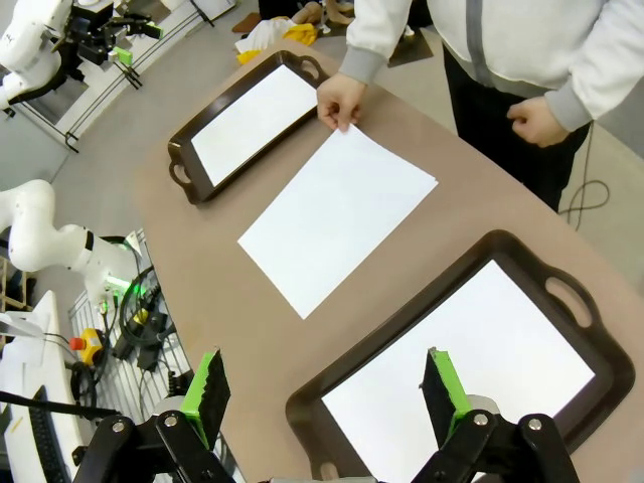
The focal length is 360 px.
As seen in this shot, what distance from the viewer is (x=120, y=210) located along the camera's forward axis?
2.53 meters

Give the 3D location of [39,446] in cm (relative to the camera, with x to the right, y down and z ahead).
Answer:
(-89.3, 60.6, 75.4)

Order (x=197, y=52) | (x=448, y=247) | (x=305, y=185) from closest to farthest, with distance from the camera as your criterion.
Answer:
(x=448, y=247) → (x=305, y=185) → (x=197, y=52)

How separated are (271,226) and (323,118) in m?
0.22

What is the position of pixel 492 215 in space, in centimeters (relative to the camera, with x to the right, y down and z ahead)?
(24.3, -5.4, 48.3)

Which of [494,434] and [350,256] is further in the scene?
[350,256]

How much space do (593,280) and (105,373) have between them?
1113 mm

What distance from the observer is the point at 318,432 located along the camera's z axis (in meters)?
0.45

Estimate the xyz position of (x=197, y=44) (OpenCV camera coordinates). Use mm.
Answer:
(-1370, -2254, 3297)

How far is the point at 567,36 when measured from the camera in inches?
14.43

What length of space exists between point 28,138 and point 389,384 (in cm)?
490.1

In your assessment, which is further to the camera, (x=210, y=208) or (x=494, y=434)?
(x=210, y=208)

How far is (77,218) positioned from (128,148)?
0.82 m

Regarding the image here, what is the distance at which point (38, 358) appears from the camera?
0.90 meters

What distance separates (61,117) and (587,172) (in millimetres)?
5091

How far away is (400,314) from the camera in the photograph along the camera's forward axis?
0.45 metres

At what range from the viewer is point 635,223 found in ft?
3.56

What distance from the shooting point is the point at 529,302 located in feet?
1.35

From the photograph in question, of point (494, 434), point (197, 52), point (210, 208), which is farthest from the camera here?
point (197, 52)

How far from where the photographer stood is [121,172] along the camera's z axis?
2.77 meters

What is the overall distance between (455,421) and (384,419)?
1.209 ft

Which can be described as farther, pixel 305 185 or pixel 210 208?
pixel 210 208

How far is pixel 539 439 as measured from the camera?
0.271 feet
